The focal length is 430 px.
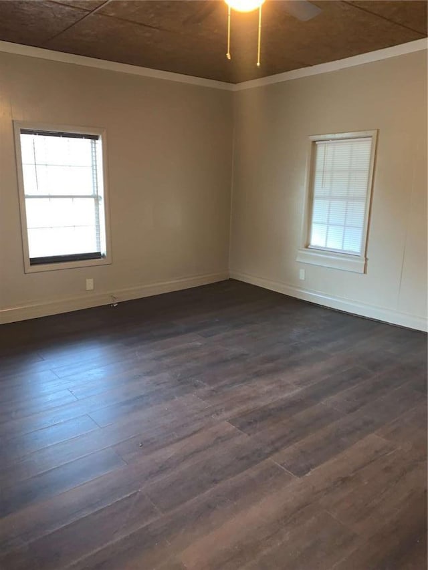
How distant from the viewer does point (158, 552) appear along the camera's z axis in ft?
5.89

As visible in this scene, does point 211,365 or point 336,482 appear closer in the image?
point 336,482

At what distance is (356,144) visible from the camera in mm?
4707

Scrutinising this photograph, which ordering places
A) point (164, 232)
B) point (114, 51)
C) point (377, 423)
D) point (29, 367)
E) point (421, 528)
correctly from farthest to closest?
point (164, 232), point (114, 51), point (29, 367), point (377, 423), point (421, 528)

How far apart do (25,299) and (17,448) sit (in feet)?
8.10

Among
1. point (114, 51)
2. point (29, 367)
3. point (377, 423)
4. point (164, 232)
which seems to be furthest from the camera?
point (164, 232)

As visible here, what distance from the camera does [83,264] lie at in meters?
4.97

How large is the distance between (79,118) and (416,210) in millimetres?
3601

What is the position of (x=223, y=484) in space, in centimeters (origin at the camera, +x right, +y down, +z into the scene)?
(5, 101, 221)

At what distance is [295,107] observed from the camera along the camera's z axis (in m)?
5.22

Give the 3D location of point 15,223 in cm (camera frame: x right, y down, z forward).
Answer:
(-202, -63, 443)

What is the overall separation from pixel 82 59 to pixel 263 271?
3.33m

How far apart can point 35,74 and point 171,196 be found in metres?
2.00

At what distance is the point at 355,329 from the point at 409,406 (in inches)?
59.9

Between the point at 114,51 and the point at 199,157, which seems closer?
the point at 114,51

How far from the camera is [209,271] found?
6.25 meters

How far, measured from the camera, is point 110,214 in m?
5.05

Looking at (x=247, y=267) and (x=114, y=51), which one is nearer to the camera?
(x=114, y=51)

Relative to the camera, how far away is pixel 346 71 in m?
4.63

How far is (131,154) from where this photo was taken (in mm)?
5113

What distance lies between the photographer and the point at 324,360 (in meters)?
3.71

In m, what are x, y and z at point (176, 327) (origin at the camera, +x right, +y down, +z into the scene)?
(-0.39, 0.44, 4.46)

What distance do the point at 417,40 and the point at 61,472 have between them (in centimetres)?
452
